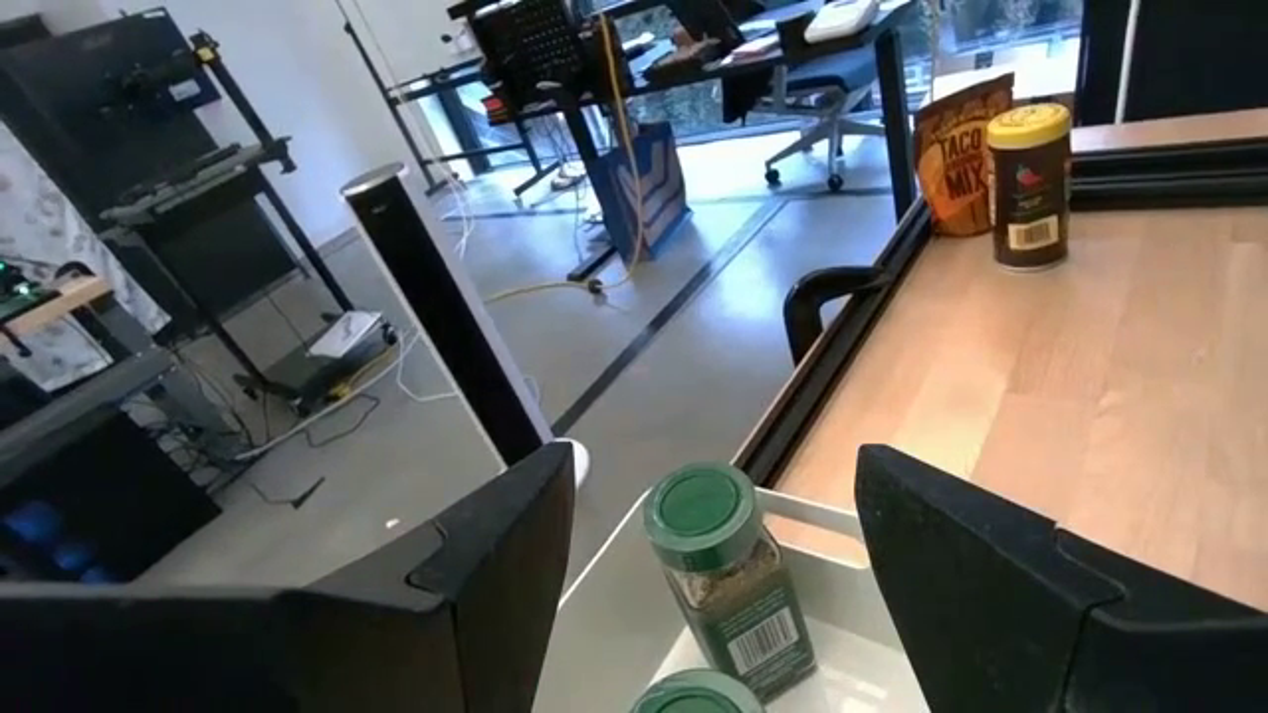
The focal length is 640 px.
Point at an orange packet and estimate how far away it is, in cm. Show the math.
Position in the image: (955, 159)
Edges: (941, 233), (969, 85)
Size in the image = sqrt((969 - 941)^2 + (233 - 85)^2) = 151 px
Real size ≈ 11.6 cm
Depth = focal length * real size / size in the image = 640 * 11.6 / 151 = 49.2 cm
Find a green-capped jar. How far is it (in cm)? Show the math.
Position in the image: (718, 577)
Edges: (678, 604), (783, 559)
Size in the image = sqrt((783 - 678)^2 + (604 - 559)^2) = 114 px
Real size ≈ 4.4 cm
Depth = focal length * real size / size in the image = 640 * 4.4 / 114 = 24.7 cm
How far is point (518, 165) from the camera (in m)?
4.526
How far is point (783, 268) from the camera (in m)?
2.430
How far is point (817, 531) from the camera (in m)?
0.277
